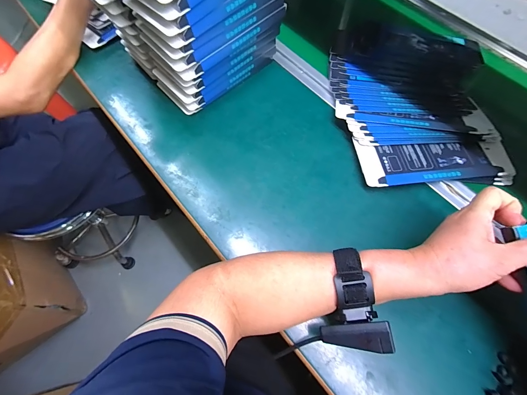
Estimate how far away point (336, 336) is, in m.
0.28
